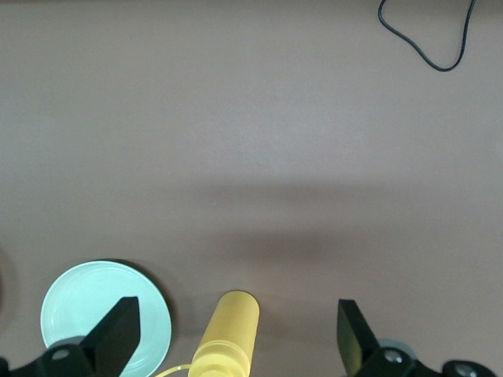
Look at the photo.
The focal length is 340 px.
The left/right displacement of the yellow squeeze bottle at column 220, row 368 relative to the tool tip is 3.2 cm left.
Counting only the direction the gripper points, the yellow squeeze bottle is ahead of the jaw tips by 16.0 cm.
The distance from the fingertips to the mint-green plate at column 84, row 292 is 44.3 cm.
